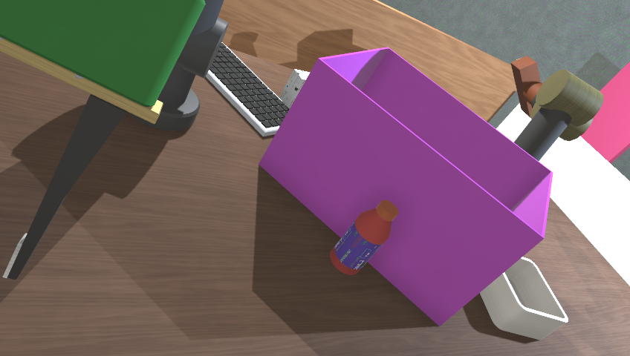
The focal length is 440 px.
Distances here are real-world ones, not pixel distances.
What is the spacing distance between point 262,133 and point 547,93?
55.7 centimetres

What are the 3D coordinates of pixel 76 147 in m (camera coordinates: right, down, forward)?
(-0.118, -0.015, 0.219)

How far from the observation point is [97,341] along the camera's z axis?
43.1 centimetres

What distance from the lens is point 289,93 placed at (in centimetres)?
95.7

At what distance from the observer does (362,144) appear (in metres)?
0.665

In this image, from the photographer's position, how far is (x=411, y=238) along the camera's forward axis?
2.208ft

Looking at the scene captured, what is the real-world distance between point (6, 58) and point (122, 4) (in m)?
0.604

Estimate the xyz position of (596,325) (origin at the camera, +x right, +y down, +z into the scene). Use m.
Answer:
(0.603, 0.316, 0.948)

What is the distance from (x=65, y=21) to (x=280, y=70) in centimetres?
93.7

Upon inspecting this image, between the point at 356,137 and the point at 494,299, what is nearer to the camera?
the point at 356,137

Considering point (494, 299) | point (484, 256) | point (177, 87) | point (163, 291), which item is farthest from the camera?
point (494, 299)

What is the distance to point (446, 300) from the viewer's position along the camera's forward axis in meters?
0.676

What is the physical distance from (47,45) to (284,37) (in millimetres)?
1017

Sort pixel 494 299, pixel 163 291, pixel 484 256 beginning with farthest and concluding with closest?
pixel 494 299
pixel 484 256
pixel 163 291

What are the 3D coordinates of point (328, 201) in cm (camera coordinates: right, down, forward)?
(2.3, 3.8, 72.6)

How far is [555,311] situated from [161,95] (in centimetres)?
78.2

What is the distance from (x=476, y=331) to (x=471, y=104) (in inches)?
40.65

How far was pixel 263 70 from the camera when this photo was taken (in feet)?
3.481

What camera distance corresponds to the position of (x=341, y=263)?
2.198 feet

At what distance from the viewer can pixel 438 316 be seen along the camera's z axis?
691 millimetres

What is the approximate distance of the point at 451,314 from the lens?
679 mm

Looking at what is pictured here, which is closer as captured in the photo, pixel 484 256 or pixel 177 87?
pixel 484 256

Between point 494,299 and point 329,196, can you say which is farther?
point 494,299
